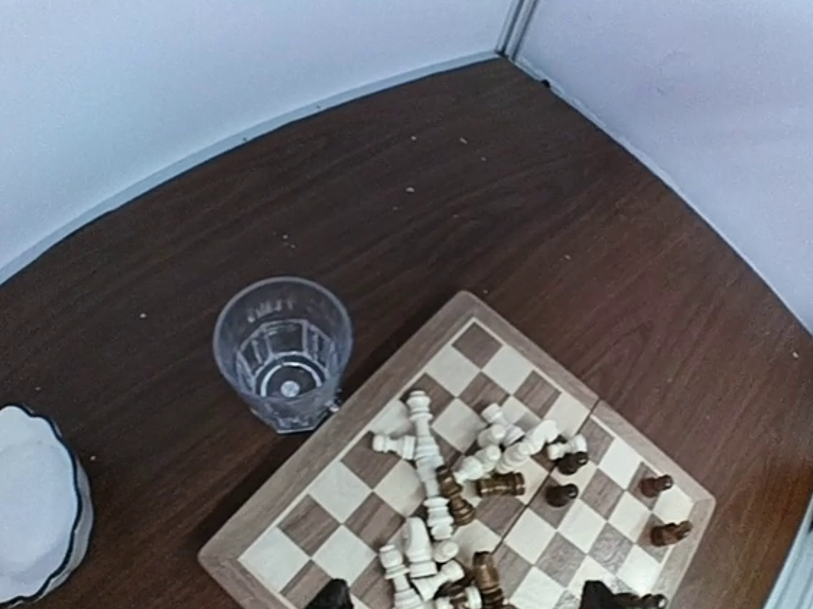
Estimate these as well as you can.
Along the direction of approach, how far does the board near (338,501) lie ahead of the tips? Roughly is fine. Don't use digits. Seventeen centimetres.
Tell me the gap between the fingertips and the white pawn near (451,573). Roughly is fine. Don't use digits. Twenty-one centimetres.
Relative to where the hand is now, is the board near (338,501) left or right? Left.
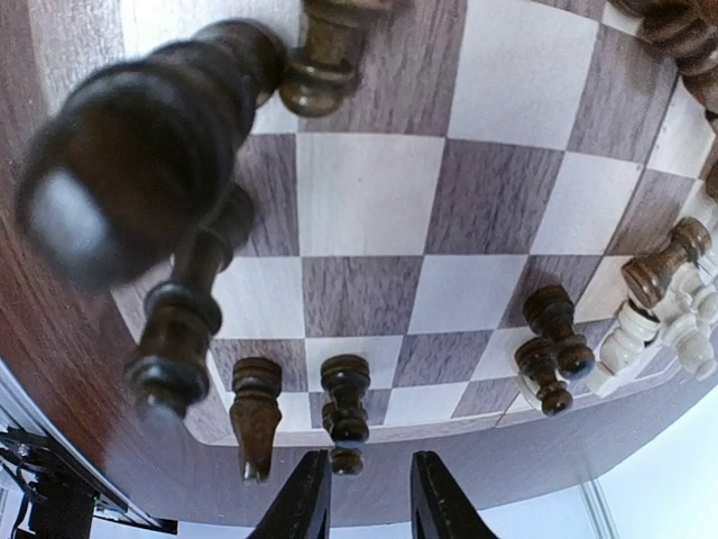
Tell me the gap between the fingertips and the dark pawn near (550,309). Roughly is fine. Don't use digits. Seven centimetres.
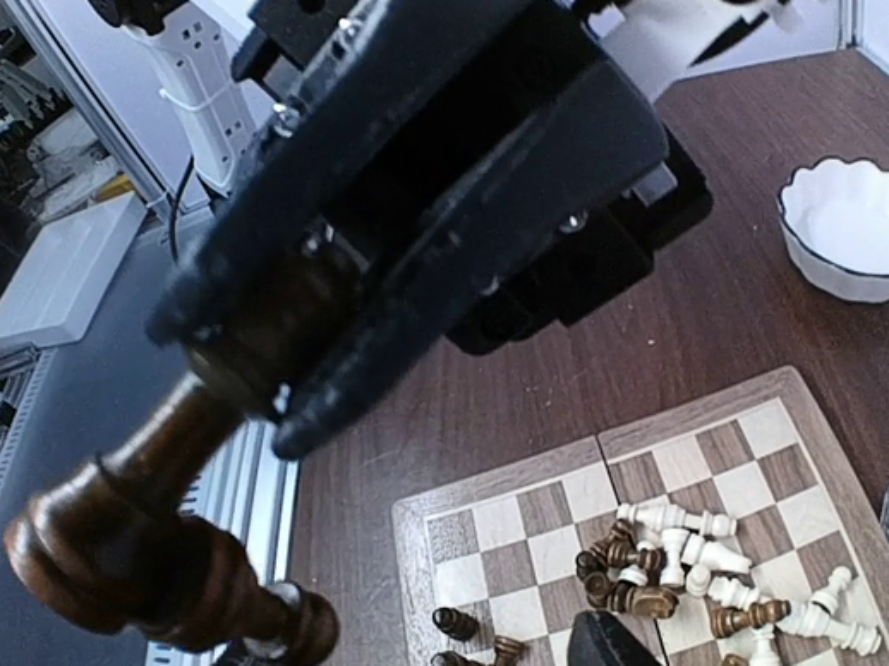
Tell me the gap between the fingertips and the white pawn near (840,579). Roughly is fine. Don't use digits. Twenty-seven centimetres.
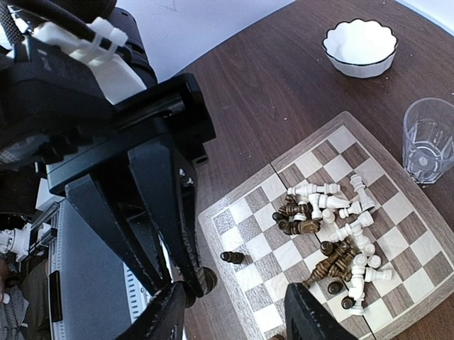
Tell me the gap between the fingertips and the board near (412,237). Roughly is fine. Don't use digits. Twenty-four centimetres.
